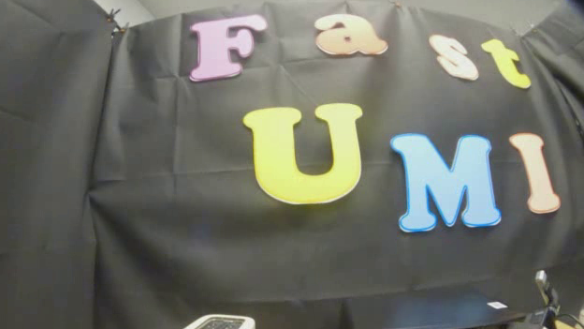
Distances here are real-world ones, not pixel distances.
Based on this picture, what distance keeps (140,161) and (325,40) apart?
0.781 metres

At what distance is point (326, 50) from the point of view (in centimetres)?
97.0

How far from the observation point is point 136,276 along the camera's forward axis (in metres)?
0.742

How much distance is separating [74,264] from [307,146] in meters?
0.765

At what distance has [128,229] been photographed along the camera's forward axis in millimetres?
769

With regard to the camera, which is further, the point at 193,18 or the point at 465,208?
the point at 193,18

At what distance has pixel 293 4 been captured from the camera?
105.8 centimetres

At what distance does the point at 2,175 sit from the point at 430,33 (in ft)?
4.892

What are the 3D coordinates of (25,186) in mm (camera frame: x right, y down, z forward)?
(-638, 23, 518)

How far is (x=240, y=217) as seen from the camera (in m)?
0.803

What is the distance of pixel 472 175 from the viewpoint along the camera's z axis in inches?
32.94

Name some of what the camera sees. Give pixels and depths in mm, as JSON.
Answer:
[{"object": "oven", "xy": [422, 328], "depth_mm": 402}]

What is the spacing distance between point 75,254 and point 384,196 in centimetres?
88.8

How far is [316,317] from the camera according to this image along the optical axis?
0.724 m

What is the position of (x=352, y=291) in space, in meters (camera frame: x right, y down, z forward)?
(0.182, 0.377, 0.745)

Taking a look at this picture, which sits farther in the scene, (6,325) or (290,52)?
(290,52)

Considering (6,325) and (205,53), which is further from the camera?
(205,53)

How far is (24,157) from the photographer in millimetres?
531
